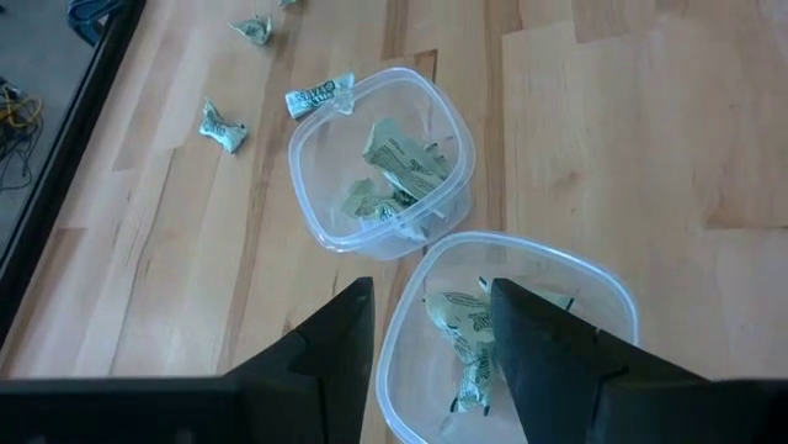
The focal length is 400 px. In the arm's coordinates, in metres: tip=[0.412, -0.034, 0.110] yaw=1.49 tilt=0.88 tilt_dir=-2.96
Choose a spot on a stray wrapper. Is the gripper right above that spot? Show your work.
Stray wrapper: at (304, 100)
Spot straight below the gripper: (469, 339)
Gap right in the picture ≈ -0.105 m
Gap up in the picture ≈ 0.182 m
Picture right, in the arm's axes = (cos(yaw), sin(yaw)) = (cos(1.49), sin(1.49)) = (0.081, 0.997)
Picture up, in the arm's axes = (-sin(yaw), cos(yaw)) = (-0.997, 0.081)
Move = gap right × picture right + gap up × picture up = -0.105 × (0.081, 0.997) + 0.182 × (-0.997, 0.081) = (-0.190, -0.090) m
Goal = tip + move = (0.412, -0.034) + (-0.190, -0.090) = (0.222, -0.124) m
Length of the move = √((-0.190)² + (-0.090)²) = 0.210 m
Lined up (within 0.02 m)? 0.210 ≥ 0.02, so no
